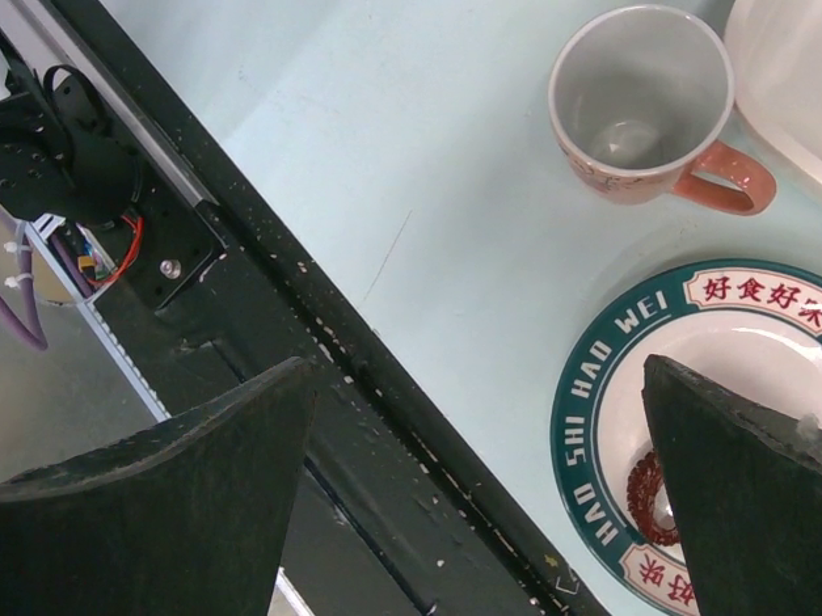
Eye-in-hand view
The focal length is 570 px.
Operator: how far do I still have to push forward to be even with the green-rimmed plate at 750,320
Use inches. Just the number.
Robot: 4.5
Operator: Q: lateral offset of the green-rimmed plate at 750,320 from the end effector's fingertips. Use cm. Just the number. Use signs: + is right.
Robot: +15.5
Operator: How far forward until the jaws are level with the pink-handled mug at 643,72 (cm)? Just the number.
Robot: 19.7
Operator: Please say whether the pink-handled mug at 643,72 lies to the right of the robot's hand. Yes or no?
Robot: yes
